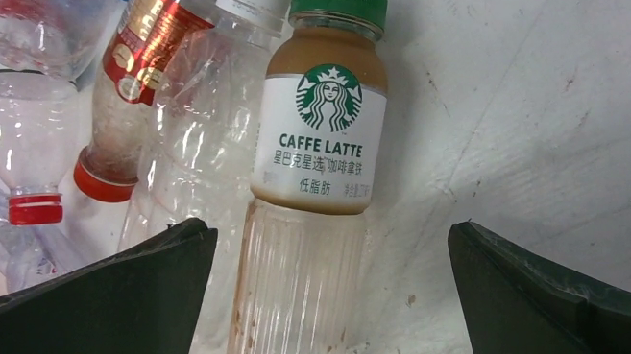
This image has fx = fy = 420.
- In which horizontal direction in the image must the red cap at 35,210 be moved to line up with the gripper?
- right
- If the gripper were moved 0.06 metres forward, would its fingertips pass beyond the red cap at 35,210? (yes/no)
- no
